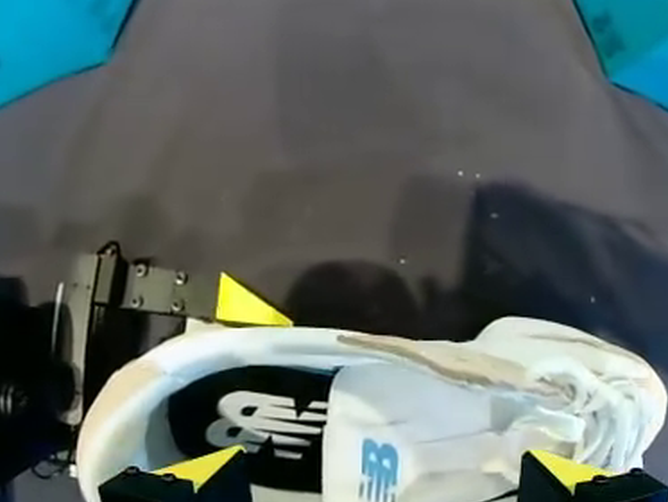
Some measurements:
Input: How much farther off is the tongue located at column 368, row 425 than pixel column 541, row 472? Answer in cm. Return JSON.
Output: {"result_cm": 3.2}
Input: How much farther off is pixel column 622, row 221 than pixel column 633, row 490? Answer in cm. Return JSON.
Output: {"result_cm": 16.8}
Input: How much farther off is the dark insole located at column 244, row 413 than pixel column 387, row 459? Answer in cm. Return JSON.
Output: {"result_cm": 4.3}
Input: How much farther off is pixel column 416, row 153 than pixel column 273, row 337? Answer in cm. Return JSON.
Output: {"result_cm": 10.5}
Input: How far is pixel column 443, row 300 from where the picture was taken? Answer in cm. Return JSON.
Output: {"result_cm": 20.2}
Input: what is distance between the tongue located at column 368, row 425 and the dark insole located at column 244, row 413
Answer in cm. Return JSON.
Output: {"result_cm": 6.6}
